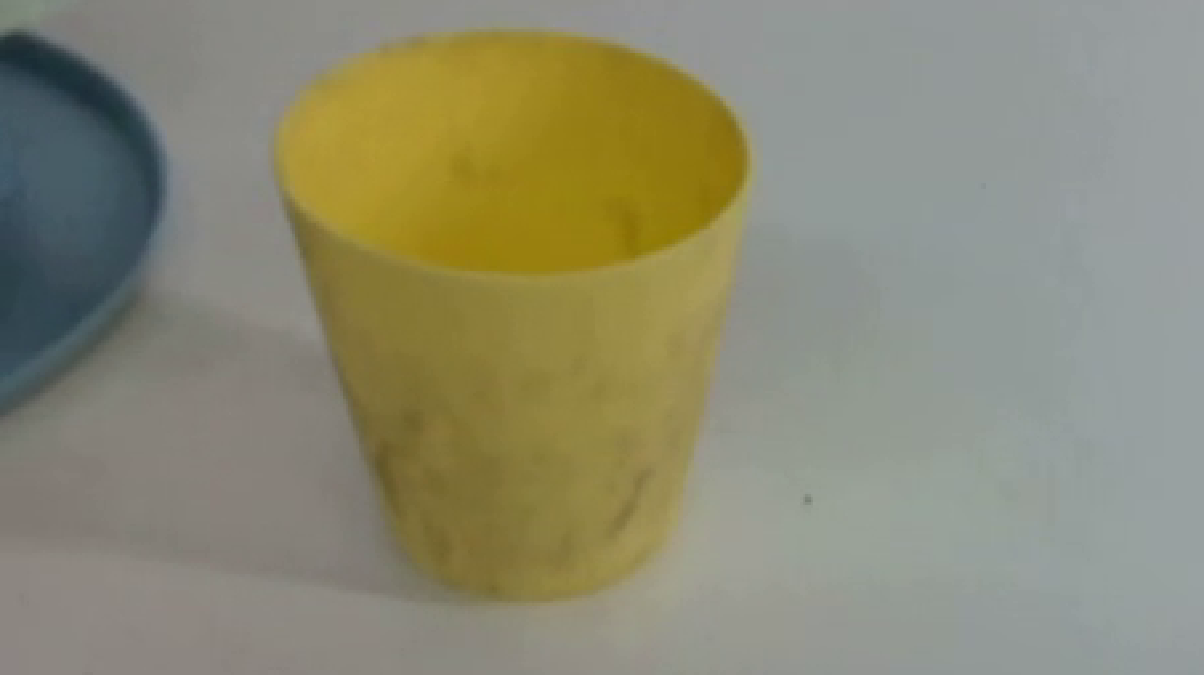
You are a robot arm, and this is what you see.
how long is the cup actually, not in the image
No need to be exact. 103 mm.
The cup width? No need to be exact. 71 mm.
